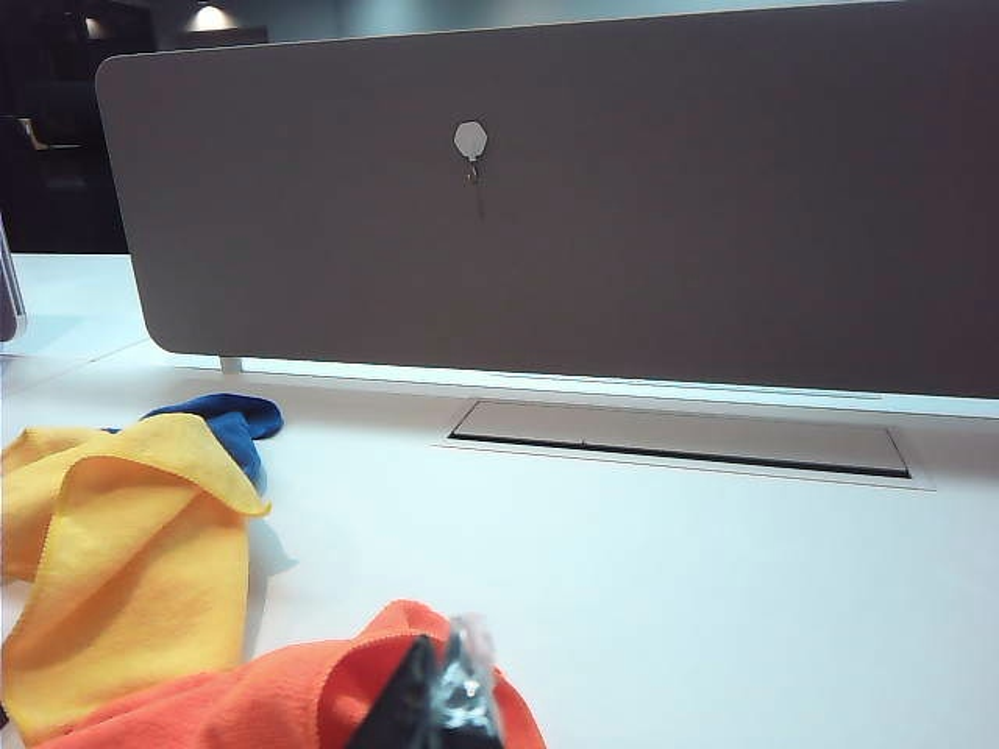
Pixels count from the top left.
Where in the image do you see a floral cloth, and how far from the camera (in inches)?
Floral cloth not visible
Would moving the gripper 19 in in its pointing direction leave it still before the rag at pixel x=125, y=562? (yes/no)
No
